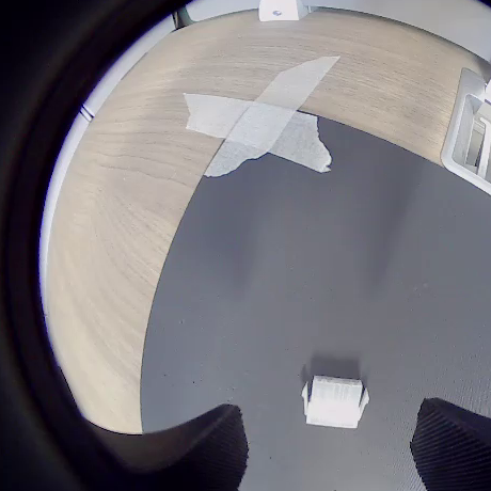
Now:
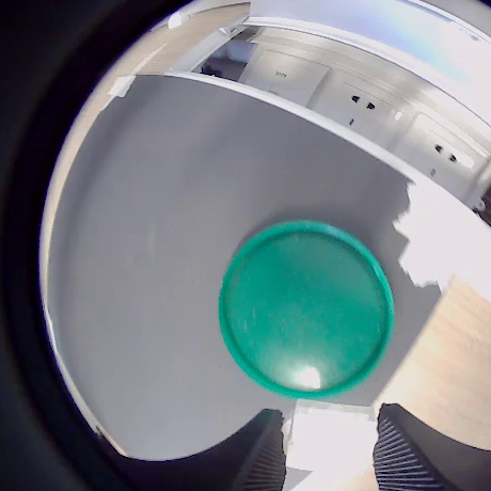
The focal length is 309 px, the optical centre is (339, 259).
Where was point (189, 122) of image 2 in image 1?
out of view
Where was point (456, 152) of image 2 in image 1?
out of view
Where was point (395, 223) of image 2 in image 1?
out of view
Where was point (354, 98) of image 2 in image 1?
out of view
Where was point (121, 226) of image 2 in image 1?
out of view
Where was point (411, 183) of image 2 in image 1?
out of view
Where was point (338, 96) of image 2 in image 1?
out of view
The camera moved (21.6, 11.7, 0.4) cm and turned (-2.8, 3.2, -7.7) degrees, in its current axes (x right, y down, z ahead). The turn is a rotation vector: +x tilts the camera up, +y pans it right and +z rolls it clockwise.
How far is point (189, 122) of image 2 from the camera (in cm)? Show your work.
In image 1: out of view, so can't triangulate
Depth: about 14.6 cm
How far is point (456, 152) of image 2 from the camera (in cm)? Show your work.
In image 1: out of view, so can't triangulate
Depth: about 25.0 cm
